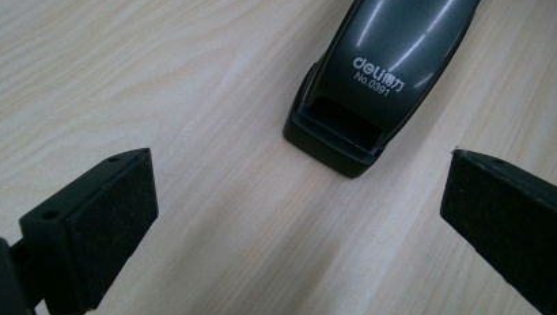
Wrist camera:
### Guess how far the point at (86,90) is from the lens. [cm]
Approximately 14.1 cm.

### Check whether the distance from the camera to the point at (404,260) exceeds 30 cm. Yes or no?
No

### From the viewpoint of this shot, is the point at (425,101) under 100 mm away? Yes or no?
No

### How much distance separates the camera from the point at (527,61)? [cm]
That's 20.1 cm.

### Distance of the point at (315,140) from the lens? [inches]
Roughly 5.4 in from the viewpoint.

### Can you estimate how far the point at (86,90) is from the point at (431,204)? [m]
roughly 0.179 m

